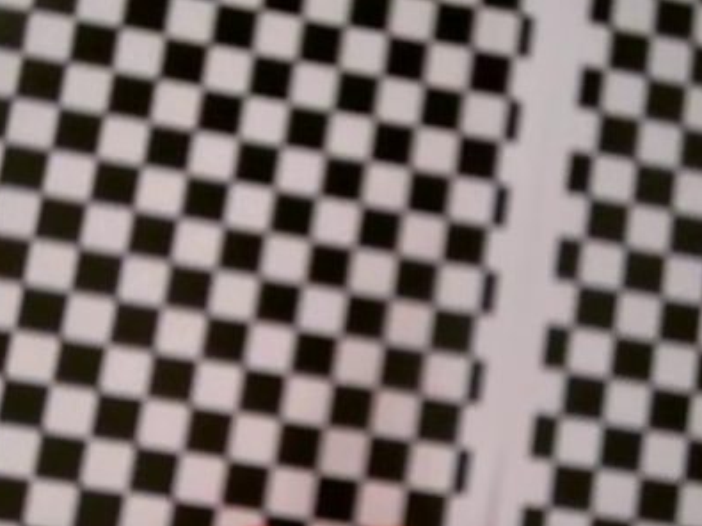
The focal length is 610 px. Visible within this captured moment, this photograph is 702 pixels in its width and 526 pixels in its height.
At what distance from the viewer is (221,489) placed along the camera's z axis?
0.099 metres

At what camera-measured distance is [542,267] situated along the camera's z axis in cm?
10.4

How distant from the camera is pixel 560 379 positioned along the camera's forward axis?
0.103 metres

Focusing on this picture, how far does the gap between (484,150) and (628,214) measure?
27 millimetres

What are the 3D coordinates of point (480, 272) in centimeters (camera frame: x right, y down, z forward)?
(2.2, 0.2, 10.3)

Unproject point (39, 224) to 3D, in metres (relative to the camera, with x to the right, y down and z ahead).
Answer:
(-0.049, -0.006, 0.097)

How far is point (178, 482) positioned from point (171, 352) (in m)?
0.020

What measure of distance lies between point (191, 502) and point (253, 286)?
0.115 feet

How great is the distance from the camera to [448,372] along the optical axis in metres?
0.102

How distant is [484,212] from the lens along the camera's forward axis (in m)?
0.103

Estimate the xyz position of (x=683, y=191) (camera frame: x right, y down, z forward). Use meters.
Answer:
(0.056, -0.012, 0.106)

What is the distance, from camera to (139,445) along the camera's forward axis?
3.84 inches

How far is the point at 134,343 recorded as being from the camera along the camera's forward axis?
9.8cm

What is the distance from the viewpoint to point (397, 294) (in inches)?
4.00

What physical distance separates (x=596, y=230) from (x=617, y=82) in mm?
25

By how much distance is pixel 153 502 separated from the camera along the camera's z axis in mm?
98

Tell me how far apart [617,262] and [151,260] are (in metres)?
0.077

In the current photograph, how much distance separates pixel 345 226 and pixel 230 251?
0.063 feet
